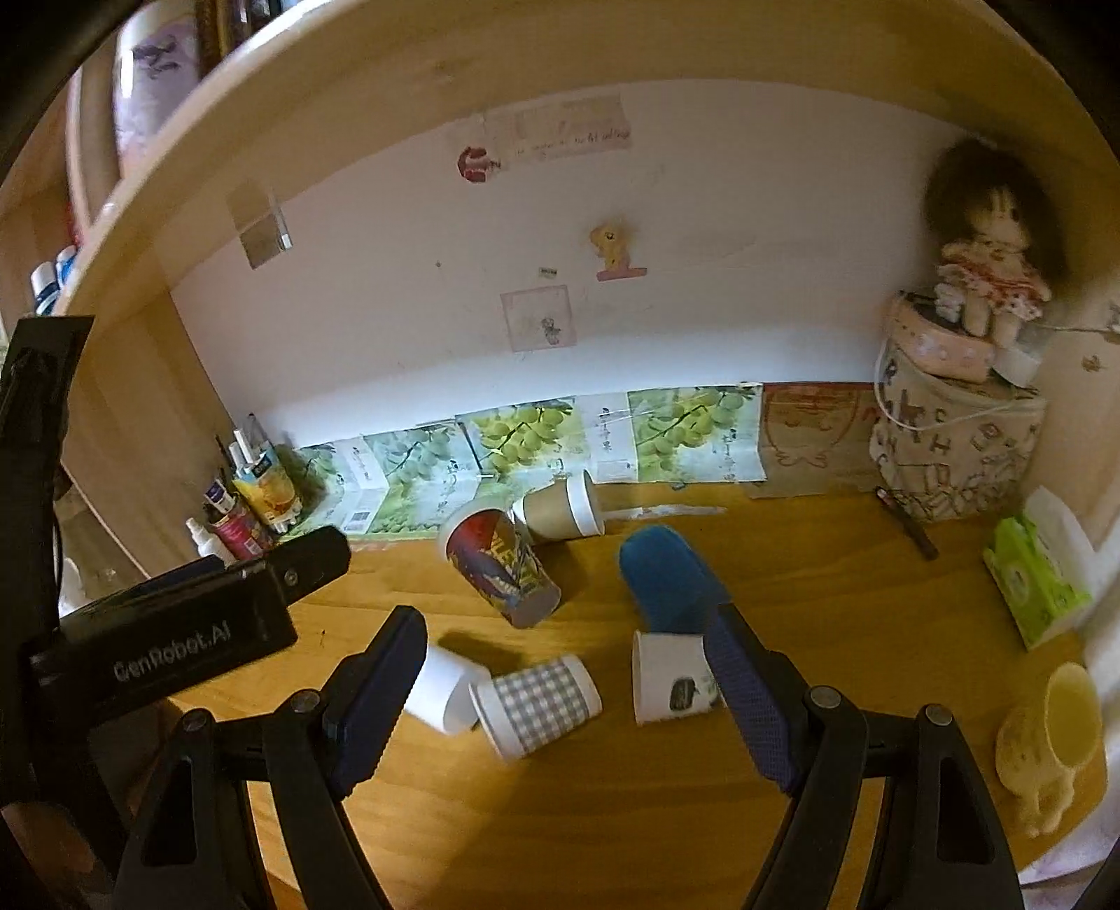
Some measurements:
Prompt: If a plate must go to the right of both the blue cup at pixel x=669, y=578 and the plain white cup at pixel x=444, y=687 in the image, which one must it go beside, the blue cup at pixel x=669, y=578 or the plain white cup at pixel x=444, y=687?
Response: The blue cup

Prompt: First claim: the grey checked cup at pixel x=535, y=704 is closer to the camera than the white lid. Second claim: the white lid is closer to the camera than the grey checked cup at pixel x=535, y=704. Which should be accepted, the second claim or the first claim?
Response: The first claim

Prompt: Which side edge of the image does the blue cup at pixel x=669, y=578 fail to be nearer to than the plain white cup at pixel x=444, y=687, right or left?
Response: Left

